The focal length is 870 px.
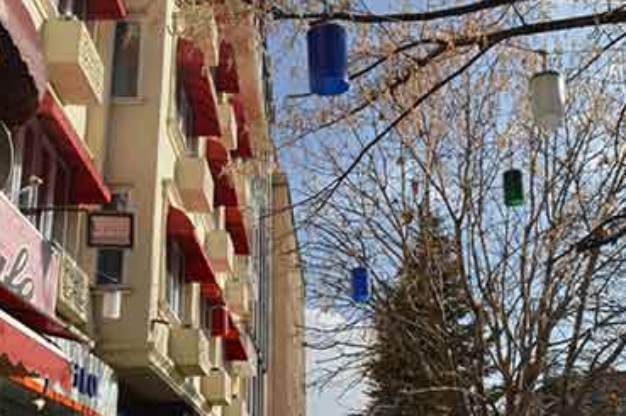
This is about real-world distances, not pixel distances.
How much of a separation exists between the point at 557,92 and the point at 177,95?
45.1 ft

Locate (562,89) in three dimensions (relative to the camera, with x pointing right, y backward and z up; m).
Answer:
(1.96, -6.86, 0.93)

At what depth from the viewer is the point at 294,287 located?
62.7 m

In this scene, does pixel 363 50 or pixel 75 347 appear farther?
pixel 75 347

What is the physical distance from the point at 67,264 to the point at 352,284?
4885 mm

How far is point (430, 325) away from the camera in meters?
15.1

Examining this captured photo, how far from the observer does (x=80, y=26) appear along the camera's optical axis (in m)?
11.8

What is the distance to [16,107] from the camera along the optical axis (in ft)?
32.0

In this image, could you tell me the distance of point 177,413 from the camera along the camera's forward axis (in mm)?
19852

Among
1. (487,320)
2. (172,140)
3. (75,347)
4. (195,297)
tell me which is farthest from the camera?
(195,297)

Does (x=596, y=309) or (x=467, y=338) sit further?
(x=467, y=338)

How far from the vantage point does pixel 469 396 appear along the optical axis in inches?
567

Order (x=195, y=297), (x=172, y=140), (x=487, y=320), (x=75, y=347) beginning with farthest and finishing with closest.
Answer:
(x=195, y=297) → (x=172, y=140) → (x=487, y=320) → (x=75, y=347)

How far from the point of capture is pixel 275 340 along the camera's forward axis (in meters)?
62.4

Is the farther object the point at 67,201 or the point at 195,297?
the point at 195,297

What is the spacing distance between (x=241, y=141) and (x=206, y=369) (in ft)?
37.3

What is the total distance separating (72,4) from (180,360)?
735 centimetres

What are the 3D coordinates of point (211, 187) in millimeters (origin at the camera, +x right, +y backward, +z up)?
(-2370, -20399, 463)

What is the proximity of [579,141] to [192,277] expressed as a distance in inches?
409

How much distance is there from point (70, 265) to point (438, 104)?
6.14 metres

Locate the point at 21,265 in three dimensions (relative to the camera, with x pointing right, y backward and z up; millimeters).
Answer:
(-3180, -9517, -634)

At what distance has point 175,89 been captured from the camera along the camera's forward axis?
19023 millimetres

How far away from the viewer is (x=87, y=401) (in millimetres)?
12504
